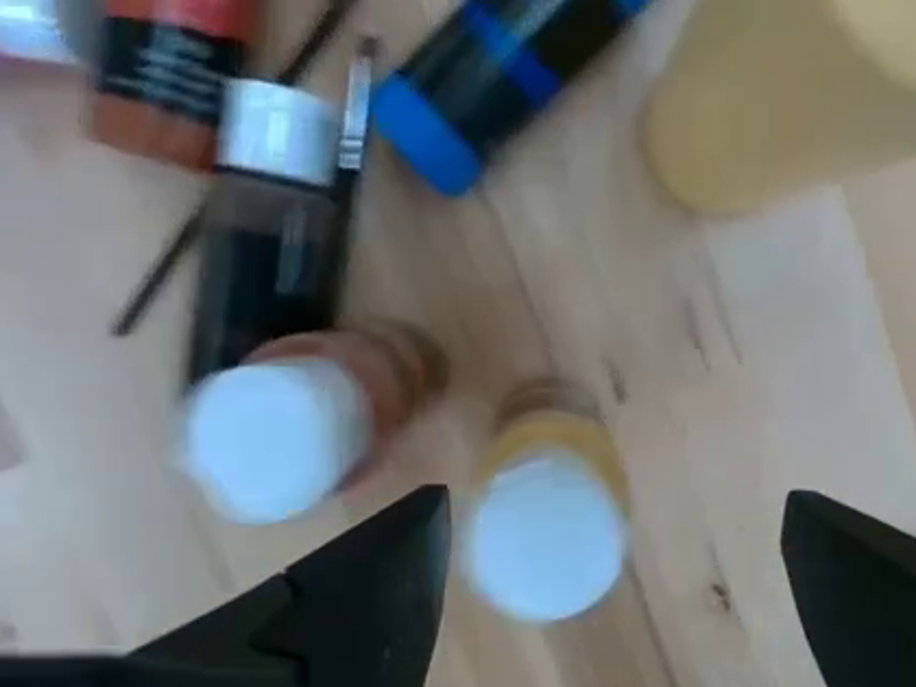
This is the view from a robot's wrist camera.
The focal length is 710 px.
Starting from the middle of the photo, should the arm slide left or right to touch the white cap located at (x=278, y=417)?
left
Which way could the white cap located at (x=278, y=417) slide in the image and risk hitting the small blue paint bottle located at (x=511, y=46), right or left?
right
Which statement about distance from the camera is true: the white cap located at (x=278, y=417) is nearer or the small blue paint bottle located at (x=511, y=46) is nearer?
the white cap is nearer
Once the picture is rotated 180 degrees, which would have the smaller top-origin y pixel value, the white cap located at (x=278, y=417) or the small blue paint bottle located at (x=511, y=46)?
the white cap
